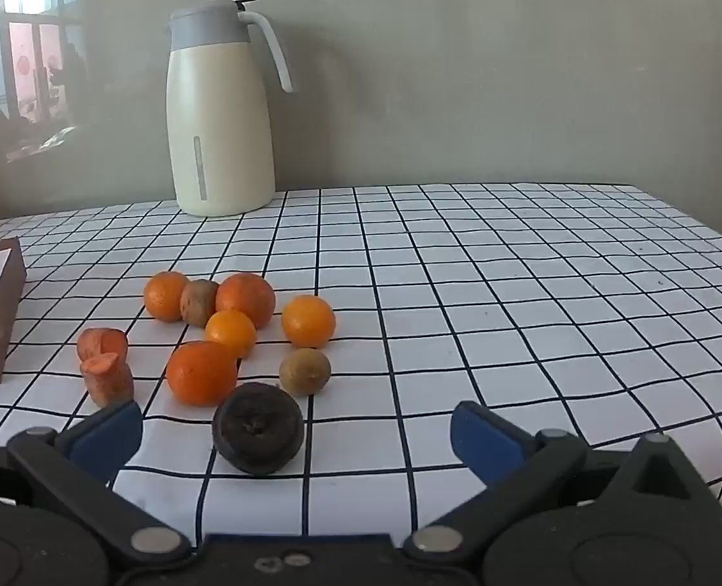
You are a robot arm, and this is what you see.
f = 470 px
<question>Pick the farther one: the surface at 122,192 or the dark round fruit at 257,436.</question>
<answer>the surface at 122,192</answer>
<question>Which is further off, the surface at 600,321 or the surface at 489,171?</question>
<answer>the surface at 489,171</answer>
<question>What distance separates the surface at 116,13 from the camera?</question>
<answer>0.560m</answer>
